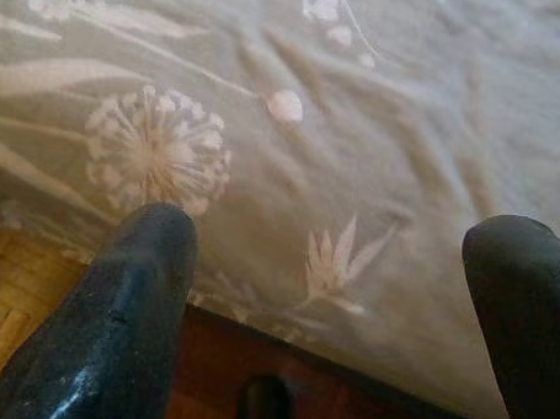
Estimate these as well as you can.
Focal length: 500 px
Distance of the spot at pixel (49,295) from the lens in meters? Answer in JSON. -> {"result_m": 0.672}
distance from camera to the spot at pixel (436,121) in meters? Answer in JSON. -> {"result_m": 0.312}
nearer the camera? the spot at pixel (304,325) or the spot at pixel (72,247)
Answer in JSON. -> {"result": "spot at pixel (304,325)"}
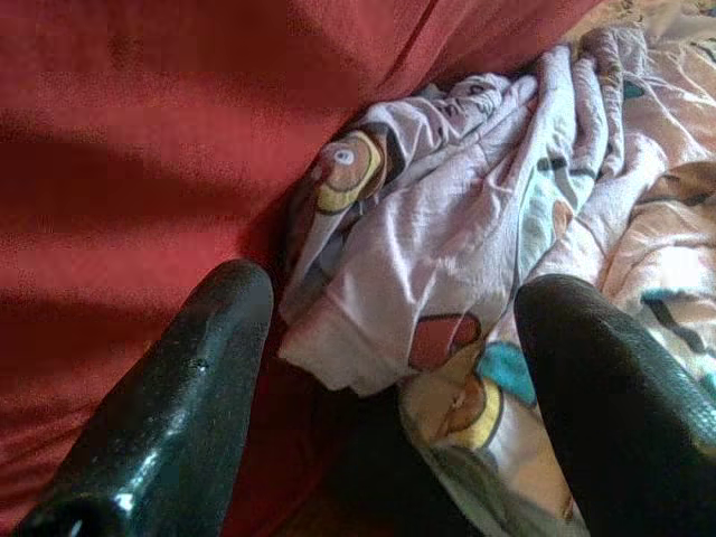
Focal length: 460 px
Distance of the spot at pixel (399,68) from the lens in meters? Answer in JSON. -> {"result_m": 0.242}
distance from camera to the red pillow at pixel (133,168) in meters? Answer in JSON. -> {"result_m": 0.128}
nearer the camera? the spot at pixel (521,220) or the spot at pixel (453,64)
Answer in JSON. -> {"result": "spot at pixel (521,220)"}
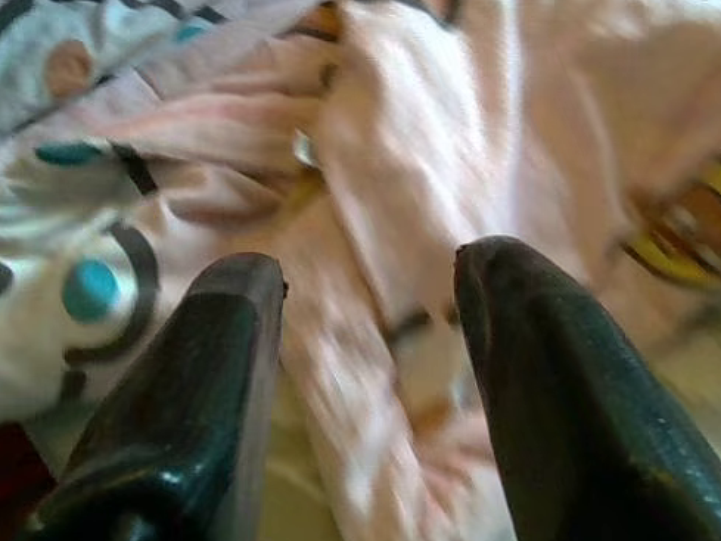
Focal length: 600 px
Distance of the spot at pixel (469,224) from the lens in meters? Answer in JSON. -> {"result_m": 0.257}
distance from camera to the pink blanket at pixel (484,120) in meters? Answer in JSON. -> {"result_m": 0.294}
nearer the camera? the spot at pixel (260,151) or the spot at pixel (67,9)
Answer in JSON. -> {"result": "spot at pixel (260,151)"}
